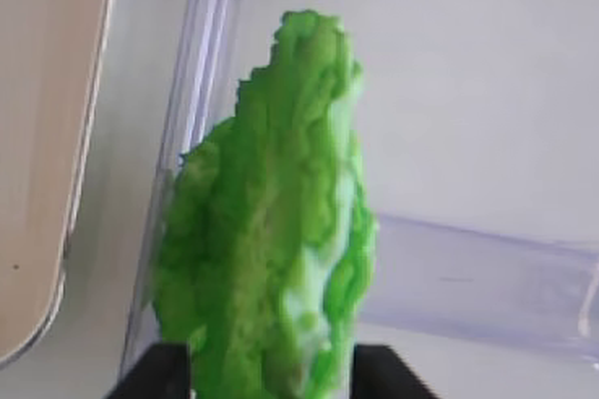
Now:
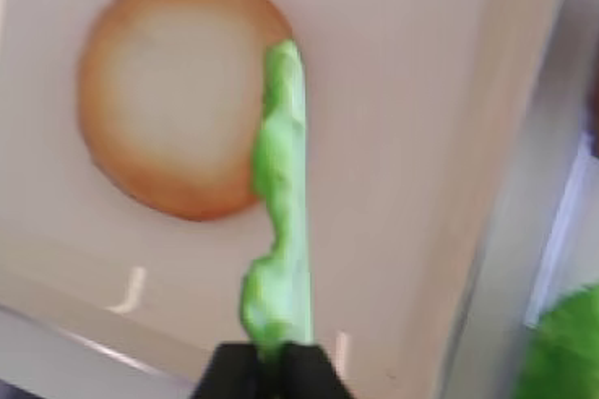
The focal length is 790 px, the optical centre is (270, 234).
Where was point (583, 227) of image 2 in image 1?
[227, 35]
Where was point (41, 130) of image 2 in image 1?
out of view
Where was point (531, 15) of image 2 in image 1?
out of view
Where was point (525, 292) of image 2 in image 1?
[169, 128]
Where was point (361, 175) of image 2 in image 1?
out of view
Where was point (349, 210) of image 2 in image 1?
out of view
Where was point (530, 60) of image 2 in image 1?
out of view
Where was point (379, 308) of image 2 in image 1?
out of view
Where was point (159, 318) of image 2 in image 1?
out of view
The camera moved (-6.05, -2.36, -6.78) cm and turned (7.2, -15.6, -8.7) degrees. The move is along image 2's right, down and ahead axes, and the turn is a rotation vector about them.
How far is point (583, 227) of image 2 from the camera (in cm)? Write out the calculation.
Match in image 1: (227, 35)
Lens distortion: small
Corrected for the turn = (227, 35) rotated by (-7.2, 15.6, 8.7) degrees = (466, 146)
Shift in x = 466 - 583 = -117 px
Pixels from centre = 466 - 270 = 196 px
Depth = (focal length * move right - pixels from centre * move ahead) / shift = (790 * (-6.05) - 196 * (-6.78)) / (-117) = (-4779.5 - (-1328.88)) / (-117) = -3450.62 / (-117) = 29.5 cm
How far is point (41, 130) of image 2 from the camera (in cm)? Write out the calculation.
Match in image 1: out of view, so can't triangulate
Estimated depth ~ 34.7 cm
